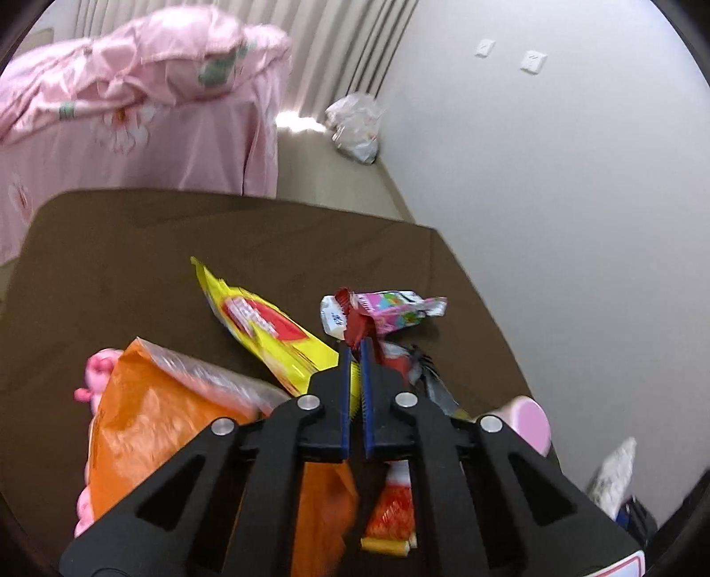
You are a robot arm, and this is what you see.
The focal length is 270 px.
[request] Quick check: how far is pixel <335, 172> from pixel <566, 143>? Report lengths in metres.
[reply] approx 1.176 m
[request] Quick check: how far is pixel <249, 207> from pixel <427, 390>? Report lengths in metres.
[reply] approx 0.241 m
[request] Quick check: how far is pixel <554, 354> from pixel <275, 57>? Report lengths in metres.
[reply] approx 1.018 m
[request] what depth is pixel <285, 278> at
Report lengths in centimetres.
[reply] Estimated at 22.5 cm.
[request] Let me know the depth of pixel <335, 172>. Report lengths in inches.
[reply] Estimated at 56.0 in.
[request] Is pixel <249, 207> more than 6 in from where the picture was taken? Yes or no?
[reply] yes
